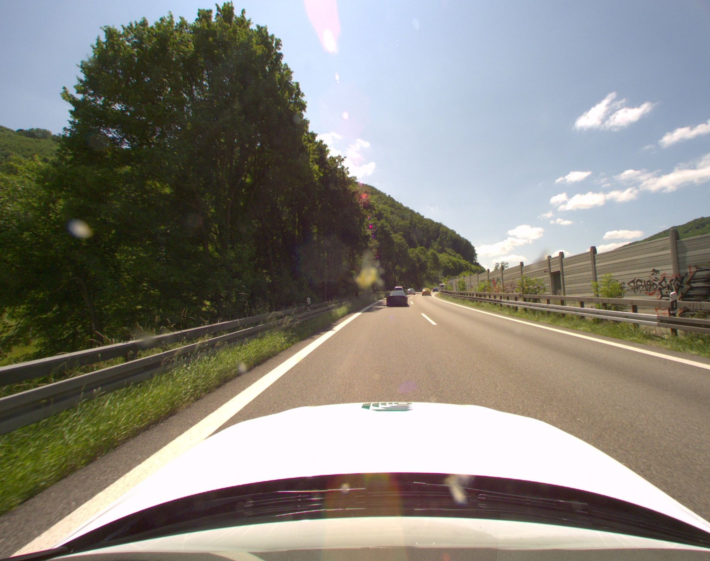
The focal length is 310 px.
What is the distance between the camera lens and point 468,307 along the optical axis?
23066mm

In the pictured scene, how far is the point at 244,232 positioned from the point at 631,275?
19.0 metres

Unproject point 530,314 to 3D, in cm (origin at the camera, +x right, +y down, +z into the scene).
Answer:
(927, 173, 1535)

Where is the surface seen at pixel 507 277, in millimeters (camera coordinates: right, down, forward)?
(12450, -286, 23951)

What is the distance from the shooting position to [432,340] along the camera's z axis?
28.6 feet

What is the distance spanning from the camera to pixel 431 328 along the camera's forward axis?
1145 centimetres

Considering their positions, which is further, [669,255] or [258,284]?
[258,284]

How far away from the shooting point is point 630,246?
1100 centimetres

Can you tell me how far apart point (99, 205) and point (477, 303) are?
23.7 metres

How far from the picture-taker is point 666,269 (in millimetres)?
9499

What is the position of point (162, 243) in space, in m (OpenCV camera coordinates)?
(-10.75, -2.03, 18.47)

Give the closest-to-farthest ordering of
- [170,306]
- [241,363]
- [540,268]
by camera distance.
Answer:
[241,363], [170,306], [540,268]

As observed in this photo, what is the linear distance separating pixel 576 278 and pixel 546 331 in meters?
6.61

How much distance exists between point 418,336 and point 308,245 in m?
22.3

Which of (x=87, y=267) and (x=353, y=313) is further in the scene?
(x=353, y=313)

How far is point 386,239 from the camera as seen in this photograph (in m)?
60.7

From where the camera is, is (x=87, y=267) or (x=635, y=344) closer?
(x=635, y=344)

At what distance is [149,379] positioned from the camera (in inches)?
161

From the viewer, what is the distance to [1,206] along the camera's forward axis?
1155cm

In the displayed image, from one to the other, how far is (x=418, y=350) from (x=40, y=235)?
15195 millimetres

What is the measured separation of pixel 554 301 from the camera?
14062 mm

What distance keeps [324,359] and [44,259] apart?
1448 cm

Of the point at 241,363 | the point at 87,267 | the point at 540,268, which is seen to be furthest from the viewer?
the point at 540,268
